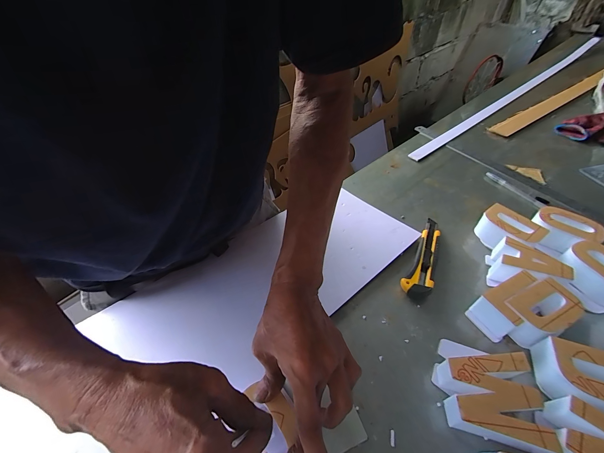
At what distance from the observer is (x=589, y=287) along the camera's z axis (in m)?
0.372

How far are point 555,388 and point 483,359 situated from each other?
0.081m

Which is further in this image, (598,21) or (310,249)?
(598,21)

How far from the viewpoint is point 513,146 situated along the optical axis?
63.6cm

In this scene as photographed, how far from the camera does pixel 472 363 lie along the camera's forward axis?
28.2 cm

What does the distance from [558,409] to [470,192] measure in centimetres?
38.2

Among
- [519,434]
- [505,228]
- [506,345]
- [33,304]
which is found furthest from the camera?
[505,228]

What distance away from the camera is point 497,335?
1.117 ft

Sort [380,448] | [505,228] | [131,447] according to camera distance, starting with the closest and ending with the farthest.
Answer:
[131,447]
[380,448]
[505,228]

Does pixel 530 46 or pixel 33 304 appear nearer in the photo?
pixel 33 304

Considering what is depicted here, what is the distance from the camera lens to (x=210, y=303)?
0.416 m

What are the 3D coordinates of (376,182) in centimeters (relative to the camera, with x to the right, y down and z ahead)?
(16.4, -9.5, 56.5)

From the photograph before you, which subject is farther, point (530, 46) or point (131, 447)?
point (530, 46)

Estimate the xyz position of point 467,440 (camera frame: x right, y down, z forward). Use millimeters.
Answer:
(176, 228, 275)

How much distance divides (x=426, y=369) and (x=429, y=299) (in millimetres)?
97

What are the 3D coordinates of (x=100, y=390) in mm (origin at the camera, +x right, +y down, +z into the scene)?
(-134, 109, 173)

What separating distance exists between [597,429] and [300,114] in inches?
16.95

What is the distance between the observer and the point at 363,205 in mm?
517

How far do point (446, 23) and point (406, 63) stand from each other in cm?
36.5

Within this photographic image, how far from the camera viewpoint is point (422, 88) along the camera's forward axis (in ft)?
6.098

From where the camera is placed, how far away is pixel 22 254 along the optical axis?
19.5 cm

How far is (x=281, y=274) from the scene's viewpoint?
274 millimetres

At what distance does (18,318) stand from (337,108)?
1.072ft
